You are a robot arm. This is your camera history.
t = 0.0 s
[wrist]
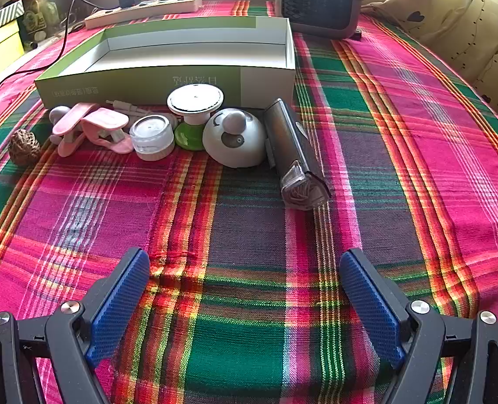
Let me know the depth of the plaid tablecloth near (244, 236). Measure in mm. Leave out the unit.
130
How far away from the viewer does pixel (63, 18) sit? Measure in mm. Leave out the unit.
441
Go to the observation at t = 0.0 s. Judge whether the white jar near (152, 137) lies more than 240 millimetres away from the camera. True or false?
false
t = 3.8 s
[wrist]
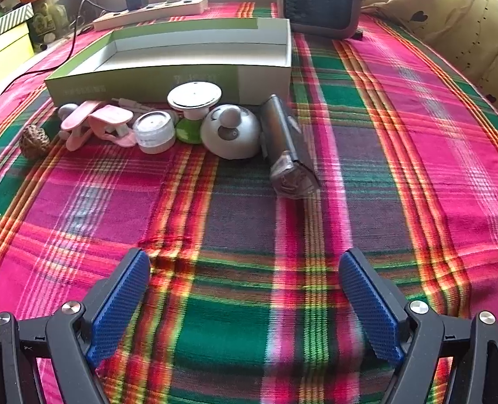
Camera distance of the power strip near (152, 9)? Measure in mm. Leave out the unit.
411
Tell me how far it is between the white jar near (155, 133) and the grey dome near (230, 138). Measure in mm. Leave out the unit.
48
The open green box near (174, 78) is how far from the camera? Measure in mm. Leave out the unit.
188
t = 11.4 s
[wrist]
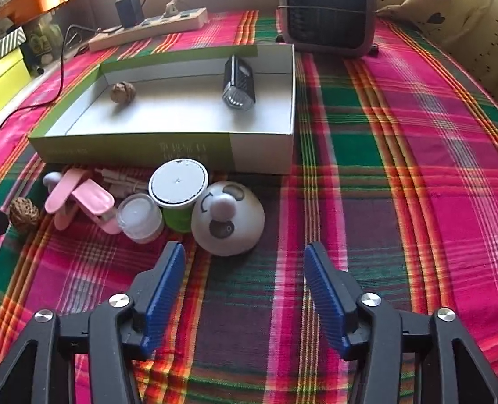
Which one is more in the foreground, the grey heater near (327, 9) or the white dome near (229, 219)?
white dome
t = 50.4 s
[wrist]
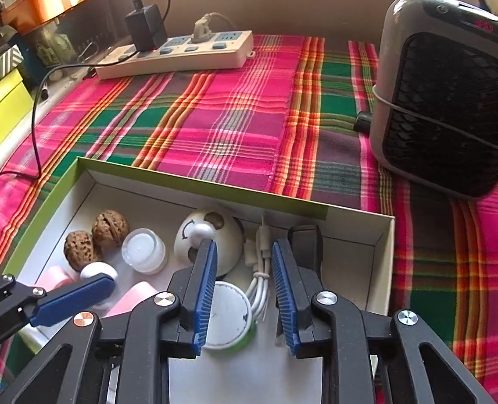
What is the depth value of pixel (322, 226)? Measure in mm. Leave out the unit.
153
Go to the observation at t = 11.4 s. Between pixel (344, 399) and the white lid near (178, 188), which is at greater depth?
white lid near (178, 188)
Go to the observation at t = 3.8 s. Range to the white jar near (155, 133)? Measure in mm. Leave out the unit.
160
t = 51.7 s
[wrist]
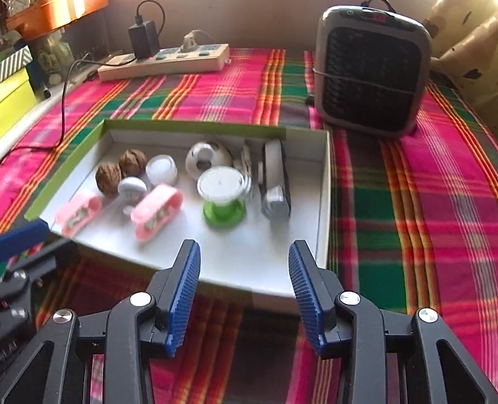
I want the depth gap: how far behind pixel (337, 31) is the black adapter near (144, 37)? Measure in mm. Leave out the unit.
179
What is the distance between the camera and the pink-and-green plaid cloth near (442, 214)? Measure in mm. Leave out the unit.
197
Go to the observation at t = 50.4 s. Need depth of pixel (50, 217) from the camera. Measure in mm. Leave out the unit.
176
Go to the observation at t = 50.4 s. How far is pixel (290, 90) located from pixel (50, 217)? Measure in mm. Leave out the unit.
259
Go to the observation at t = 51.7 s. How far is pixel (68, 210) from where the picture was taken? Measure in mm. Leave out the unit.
189
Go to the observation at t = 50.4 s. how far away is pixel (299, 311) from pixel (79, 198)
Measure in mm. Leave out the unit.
210
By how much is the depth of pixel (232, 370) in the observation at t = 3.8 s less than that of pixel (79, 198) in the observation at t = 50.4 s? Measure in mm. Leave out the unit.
111
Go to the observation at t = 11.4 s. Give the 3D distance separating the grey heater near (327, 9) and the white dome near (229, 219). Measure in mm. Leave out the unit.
258
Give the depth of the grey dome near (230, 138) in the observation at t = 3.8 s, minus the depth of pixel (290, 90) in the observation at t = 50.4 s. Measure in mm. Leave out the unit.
-108
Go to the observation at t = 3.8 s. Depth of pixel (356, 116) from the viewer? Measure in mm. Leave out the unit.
193
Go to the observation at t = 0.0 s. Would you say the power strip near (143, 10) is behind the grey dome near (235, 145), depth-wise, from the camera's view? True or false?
true
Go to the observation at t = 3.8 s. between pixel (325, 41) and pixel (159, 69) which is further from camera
pixel (325, 41)
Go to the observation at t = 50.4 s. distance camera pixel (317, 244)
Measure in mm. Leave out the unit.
136
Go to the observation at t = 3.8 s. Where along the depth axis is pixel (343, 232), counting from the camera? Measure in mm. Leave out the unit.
132
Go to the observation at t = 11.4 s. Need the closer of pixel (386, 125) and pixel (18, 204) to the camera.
pixel (18, 204)
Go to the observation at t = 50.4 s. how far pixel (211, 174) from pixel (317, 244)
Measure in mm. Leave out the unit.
107
